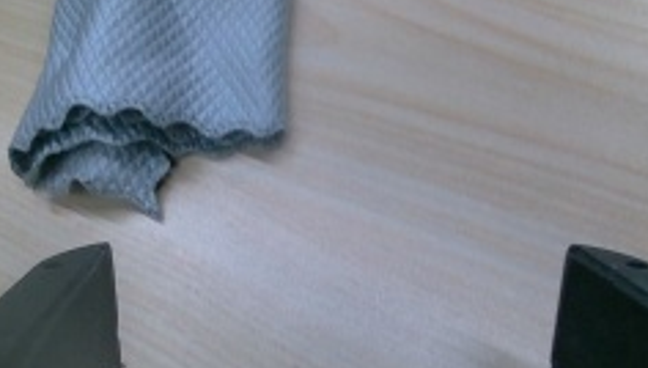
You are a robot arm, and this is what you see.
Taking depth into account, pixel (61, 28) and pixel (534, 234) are 0.139 metres apart.
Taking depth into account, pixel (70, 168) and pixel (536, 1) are 0.133 metres apart.
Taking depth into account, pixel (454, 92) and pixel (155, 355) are 0.101 metres apart.
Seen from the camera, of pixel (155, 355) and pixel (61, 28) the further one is pixel (61, 28).
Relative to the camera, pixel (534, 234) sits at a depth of 0.140 metres.
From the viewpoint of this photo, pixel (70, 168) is 0.146 metres away.
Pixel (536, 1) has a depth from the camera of 0.174 metres.
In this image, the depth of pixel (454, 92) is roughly 0.161 metres.
